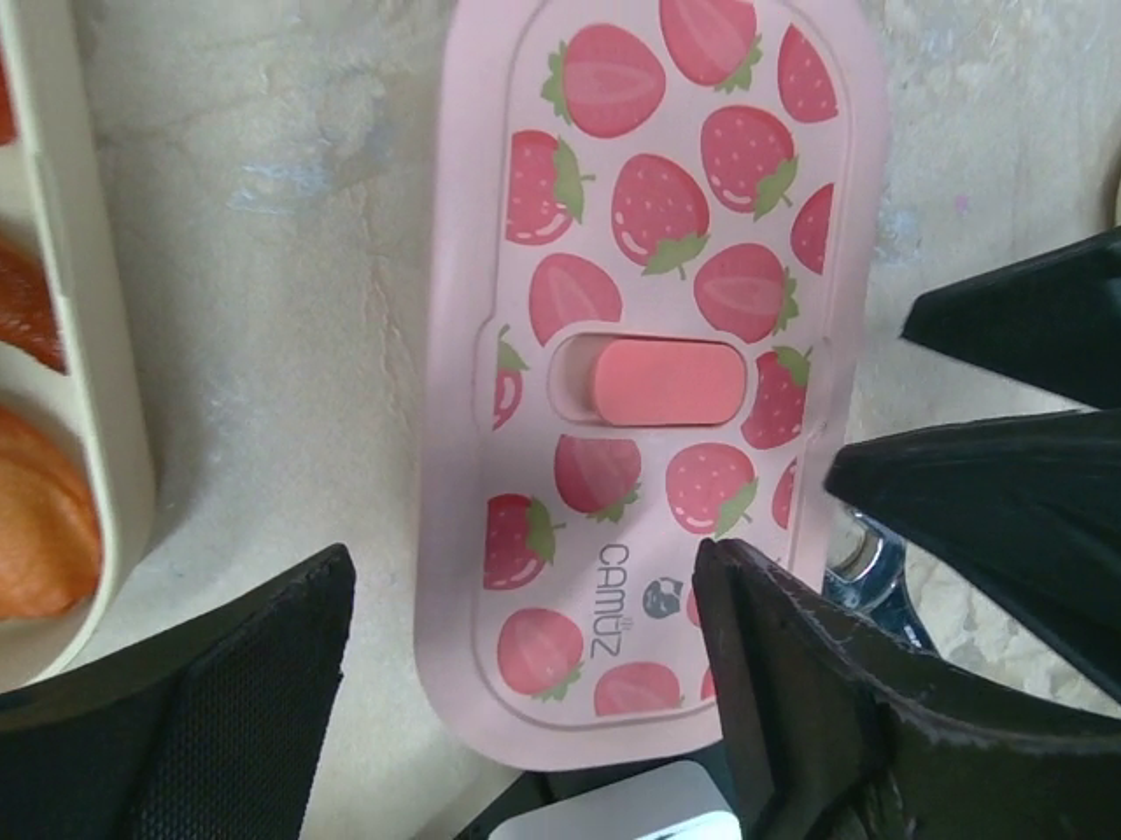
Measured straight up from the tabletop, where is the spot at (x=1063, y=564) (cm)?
Approx. 11 centimeters

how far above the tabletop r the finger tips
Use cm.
Approx. 7 centimeters

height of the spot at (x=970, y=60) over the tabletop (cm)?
Approx. 0 centimeters

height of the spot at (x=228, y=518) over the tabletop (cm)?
Approx. 0 centimeters

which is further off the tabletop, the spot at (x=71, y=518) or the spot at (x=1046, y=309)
The spot at (x=1046, y=309)

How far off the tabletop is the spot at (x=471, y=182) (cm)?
Approx. 5 centimeters

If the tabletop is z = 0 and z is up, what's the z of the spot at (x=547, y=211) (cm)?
Approx. 5 centimeters

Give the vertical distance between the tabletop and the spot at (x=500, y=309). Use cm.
Approx. 5 centimeters

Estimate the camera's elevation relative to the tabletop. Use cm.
Approx. 20 centimeters

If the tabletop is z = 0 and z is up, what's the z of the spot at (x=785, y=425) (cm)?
Approx. 5 centimeters

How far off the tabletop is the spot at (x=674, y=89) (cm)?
Approx. 5 centimeters

